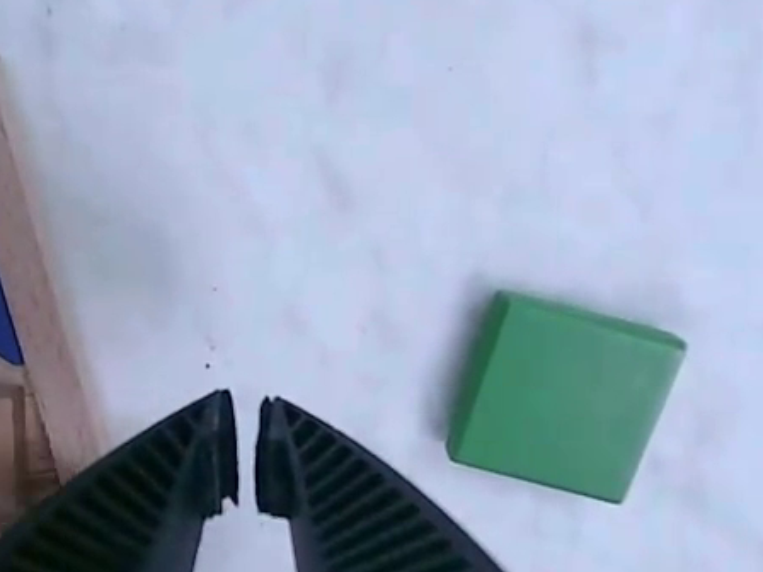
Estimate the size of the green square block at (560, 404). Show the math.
Real size ≈ 3.6 cm
Edges: (539, 484), (586, 310)
Size in pixels = √((586 − 539)² + (484 − 310)²) = 180 px
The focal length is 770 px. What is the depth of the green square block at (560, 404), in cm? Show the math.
Depth = focal length × real size ÷ size in pixels = 770 × 3.6 ÷ 180 = 15.4 cm
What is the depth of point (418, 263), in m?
0.15
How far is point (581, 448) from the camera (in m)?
0.15
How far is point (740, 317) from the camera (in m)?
0.15
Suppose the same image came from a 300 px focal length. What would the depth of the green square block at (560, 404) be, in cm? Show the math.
Depth = focal length × real size ÷ size in pixels = 300 × 3.6 ÷ 180 = 6.0 cm
